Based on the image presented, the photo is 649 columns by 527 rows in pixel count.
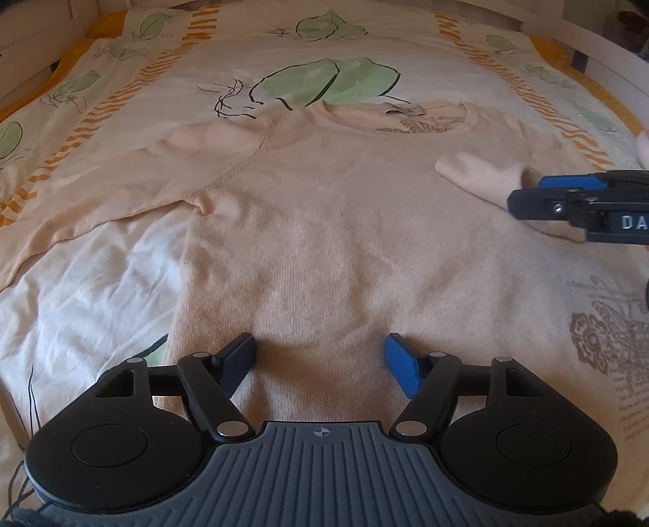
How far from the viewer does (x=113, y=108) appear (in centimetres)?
41.9

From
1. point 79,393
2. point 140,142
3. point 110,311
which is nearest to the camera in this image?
point 79,393

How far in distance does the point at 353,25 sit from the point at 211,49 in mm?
465

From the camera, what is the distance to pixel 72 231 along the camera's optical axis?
0.21 m

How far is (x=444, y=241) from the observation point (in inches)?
7.23

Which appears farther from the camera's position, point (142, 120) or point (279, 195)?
point (142, 120)

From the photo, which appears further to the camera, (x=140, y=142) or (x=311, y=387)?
(x=140, y=142)

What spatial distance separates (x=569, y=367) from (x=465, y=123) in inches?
10.98

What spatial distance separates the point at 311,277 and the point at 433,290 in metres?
0.07

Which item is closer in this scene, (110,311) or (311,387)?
(311,387)

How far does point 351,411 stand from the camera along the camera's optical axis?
122 millimetres

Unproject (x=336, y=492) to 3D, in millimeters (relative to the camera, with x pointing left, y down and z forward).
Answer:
(-3, 39, 43)

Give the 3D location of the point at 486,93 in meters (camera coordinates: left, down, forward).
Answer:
(-0.278, -0.300, 0.388)

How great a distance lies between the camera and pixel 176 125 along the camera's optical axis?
0.33m

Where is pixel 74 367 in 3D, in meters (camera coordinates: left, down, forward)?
(0.153, 0.060, 0.134)

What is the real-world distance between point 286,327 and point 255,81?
0.46 meters

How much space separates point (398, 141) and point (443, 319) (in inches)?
7.57

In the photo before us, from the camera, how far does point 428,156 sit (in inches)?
9.80

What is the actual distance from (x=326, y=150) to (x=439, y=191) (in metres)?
0.11

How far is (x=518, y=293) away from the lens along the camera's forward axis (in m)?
0.15

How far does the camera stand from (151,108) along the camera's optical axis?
38.6 centimetres

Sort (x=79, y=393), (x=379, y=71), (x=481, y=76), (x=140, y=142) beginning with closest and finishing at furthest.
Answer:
(x=79, y=393) → (x=140, y=142) → (x=379, y=71) → (x=481, y=76)

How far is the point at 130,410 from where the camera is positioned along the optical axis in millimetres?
60
